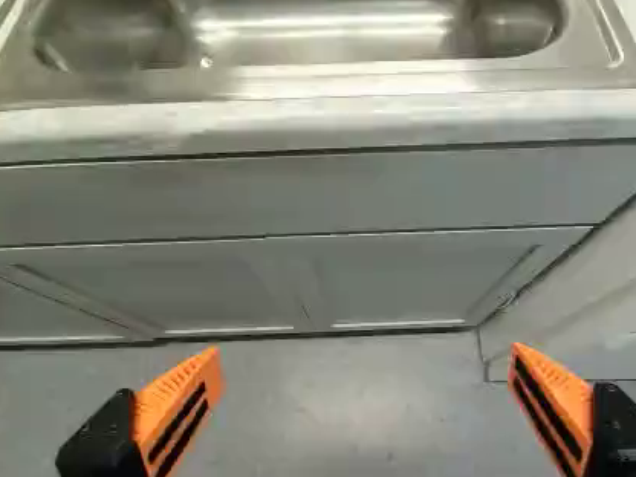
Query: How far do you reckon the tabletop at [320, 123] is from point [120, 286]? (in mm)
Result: 544 mm
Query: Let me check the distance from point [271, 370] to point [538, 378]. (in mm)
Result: 1007 mm
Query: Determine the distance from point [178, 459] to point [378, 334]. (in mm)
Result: 978 mm
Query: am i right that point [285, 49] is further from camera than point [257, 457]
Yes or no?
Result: No
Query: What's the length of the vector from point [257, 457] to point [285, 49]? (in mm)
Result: 962 mm
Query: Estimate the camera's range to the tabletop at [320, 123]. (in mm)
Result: 323 mm
